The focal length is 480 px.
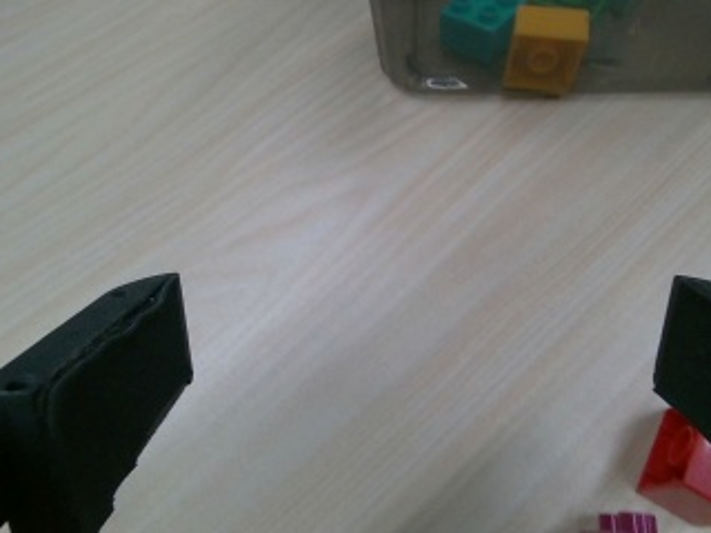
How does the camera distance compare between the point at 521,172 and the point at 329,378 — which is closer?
the point at 329,378

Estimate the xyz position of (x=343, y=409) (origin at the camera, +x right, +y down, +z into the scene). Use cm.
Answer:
(-0.4, 5.2, 17.7)

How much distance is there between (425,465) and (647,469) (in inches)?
2.85

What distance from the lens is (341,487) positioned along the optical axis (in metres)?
0.164

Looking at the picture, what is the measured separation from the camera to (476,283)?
0.637 ft

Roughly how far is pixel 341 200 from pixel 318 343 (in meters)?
0.068

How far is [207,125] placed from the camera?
0.254 meters

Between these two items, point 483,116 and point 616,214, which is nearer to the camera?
point 616,214

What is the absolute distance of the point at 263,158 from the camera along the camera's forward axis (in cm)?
23.9

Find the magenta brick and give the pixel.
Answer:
(625, 523)

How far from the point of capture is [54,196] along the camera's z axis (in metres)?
0.242

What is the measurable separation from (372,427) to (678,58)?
205 millimetres

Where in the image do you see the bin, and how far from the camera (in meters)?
[674,56], 0.205 meters

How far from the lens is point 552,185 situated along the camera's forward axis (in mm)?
212

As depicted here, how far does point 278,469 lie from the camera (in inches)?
6.67

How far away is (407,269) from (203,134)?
0.131 m

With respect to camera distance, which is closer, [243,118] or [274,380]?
[274,380]

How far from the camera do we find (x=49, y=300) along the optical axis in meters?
0.213

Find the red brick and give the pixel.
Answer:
(703, 471)

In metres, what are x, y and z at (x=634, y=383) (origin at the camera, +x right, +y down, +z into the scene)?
(0.100, 0.042, 0.168)
